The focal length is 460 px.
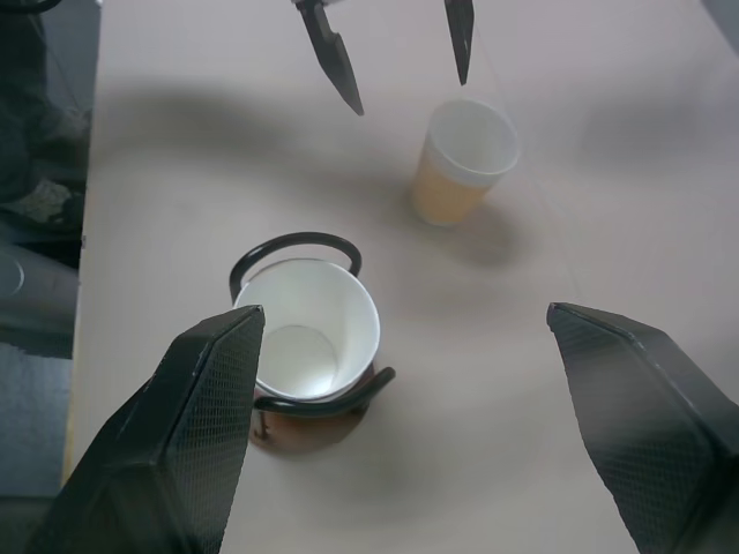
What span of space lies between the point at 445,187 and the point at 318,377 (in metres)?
0.170

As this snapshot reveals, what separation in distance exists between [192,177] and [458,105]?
0.216 m

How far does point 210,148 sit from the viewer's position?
1.237 ft

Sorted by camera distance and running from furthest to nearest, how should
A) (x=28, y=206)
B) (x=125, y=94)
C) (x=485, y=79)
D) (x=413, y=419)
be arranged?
(x=28, y=206), (x=485, y=79), (x=125, y=94), (x=413, y=419)

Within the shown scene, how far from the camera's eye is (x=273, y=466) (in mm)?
284

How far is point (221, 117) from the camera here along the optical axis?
39.2 cm

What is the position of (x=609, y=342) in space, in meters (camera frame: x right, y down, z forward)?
(0.043, 0.011, 0.079)

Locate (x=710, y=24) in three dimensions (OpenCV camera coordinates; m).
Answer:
(0.468, -0.344, 0.605)

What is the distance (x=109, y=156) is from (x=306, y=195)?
0.160 m

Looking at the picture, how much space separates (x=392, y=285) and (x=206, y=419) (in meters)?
0.292

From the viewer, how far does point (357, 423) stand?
30.5cm

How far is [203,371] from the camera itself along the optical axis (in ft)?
0.227

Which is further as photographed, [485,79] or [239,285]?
[485,79]

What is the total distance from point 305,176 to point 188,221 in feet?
0.332

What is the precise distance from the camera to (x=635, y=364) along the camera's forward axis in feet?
0.235

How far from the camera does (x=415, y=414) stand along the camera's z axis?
1.037ft

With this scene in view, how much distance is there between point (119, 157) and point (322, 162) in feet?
0.535

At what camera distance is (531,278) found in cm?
38.8

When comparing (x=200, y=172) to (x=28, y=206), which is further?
(x=28, y=206)

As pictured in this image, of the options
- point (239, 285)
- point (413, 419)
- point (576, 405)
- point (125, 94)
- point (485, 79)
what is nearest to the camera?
point (576, 405)

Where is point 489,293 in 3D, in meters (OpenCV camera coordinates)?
(0.102, 0.012, 0.373)

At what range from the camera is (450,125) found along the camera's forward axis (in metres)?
0.344

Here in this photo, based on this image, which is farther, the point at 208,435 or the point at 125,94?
the point at 125,94
